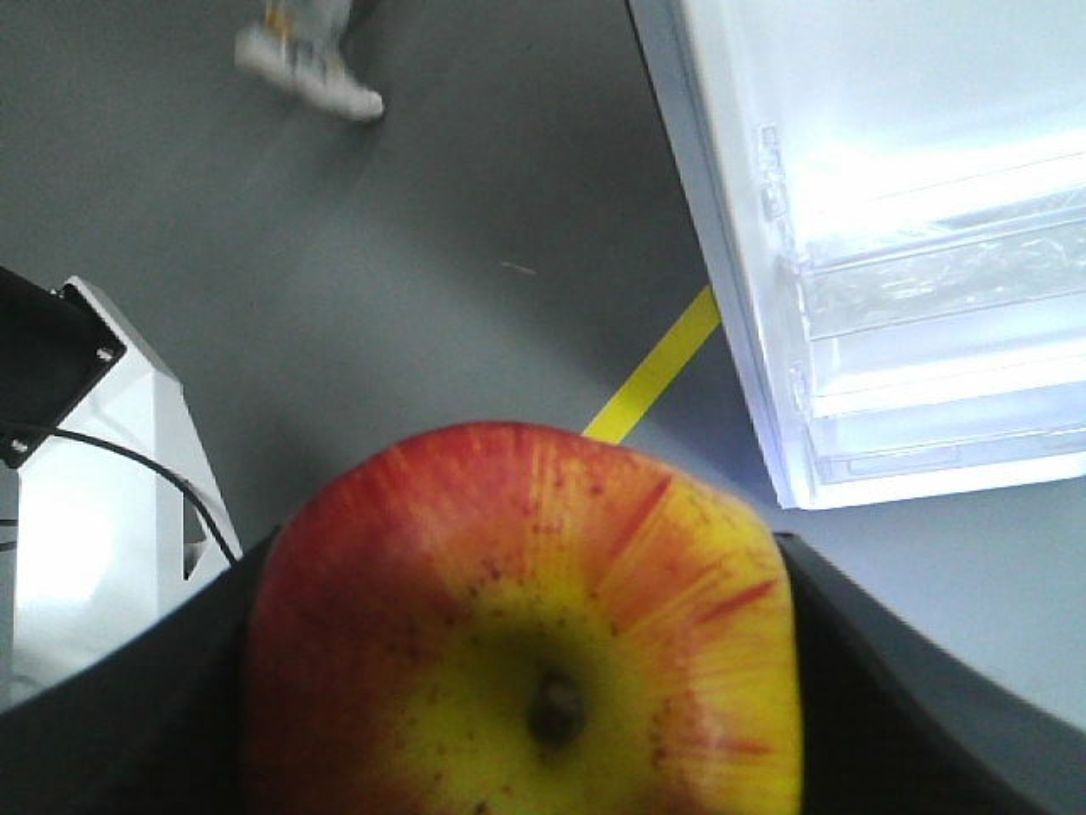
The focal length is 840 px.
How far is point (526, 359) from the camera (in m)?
1.293
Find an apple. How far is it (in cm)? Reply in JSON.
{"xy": [515, 618], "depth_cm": 8.6}
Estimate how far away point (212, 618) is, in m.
0.091
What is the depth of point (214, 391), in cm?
146.9
